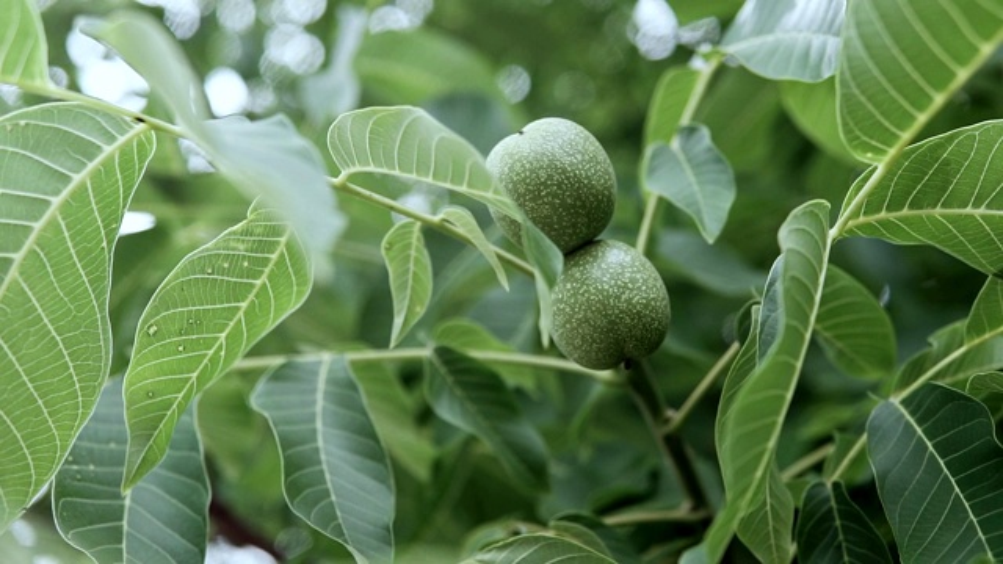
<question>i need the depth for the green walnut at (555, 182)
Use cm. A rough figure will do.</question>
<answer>52 centimeters.</answer>
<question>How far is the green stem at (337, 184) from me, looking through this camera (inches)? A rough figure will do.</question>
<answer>20 inches.</answer>
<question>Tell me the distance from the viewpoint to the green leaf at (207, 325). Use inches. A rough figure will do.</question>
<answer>20 inches.</answer>
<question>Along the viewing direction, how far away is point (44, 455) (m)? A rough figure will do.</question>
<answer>0.49 meters.</answer>
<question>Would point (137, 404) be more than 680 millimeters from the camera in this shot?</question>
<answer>No.</answer>
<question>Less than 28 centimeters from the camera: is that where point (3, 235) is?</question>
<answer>No.</answer>
